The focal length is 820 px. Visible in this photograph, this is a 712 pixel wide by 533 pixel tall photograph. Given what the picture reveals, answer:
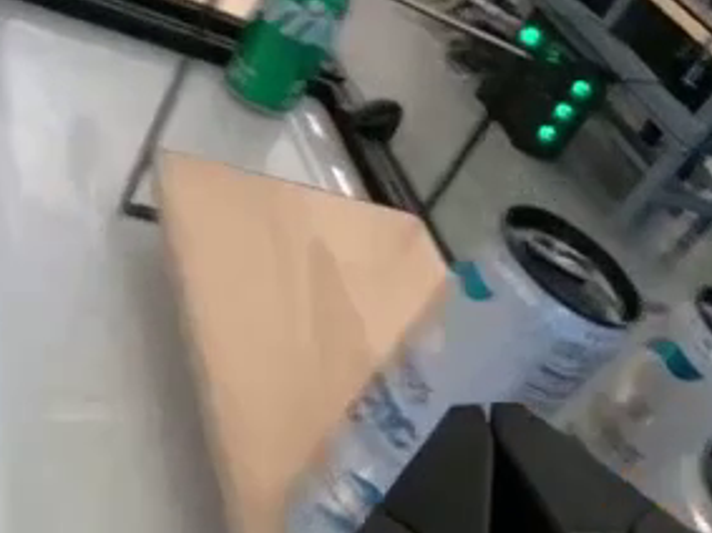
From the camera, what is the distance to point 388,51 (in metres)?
3.655

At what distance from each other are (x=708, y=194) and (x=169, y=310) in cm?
346.4

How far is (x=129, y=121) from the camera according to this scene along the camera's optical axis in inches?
22.79

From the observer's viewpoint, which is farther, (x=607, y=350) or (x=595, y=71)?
(x=595, y=71)

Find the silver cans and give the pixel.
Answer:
[451, 393]

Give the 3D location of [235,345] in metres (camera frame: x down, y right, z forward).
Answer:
(0.038, -0.057, 0.392)

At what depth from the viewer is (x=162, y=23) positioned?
685 mm

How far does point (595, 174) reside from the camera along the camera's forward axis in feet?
12.481

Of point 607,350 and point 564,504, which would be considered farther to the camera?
point 607,350

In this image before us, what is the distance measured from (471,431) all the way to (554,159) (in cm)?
372.9

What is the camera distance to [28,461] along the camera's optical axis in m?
0.345

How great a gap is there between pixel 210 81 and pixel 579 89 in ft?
10.099

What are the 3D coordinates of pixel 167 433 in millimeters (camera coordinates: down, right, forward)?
(80, -89, 389)

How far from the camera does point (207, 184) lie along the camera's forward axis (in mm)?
479

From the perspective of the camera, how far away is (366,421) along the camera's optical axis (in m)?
0.279

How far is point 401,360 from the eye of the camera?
27.2 centimetres

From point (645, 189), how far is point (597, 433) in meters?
3.240

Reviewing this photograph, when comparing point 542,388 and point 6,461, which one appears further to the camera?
point 6,461
